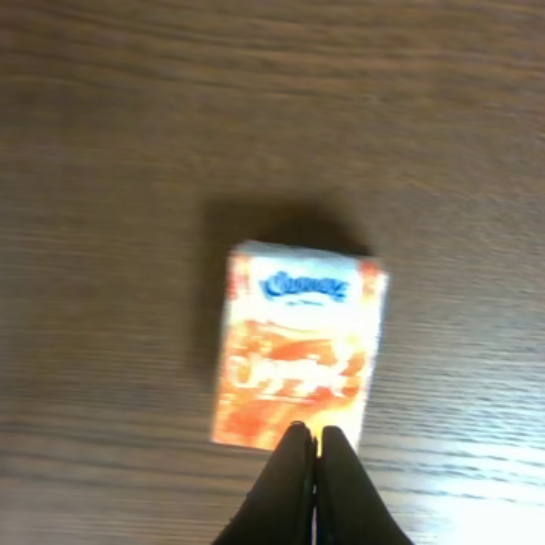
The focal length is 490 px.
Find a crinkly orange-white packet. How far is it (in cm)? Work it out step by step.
Location: (305, 294)
Opposite edges: (223, 340), (373, 360)
Size in the image = √((373 − 223)² + (360 − 340)²) = 151 px
Physical size ≈ 5.2 cm
Distance from the camera = focal length × physical size / size in the image = 490 × 5.2 / 151 = 16.9 cm
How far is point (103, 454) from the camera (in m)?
0.208
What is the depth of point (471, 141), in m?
0.181
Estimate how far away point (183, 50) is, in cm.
17.3
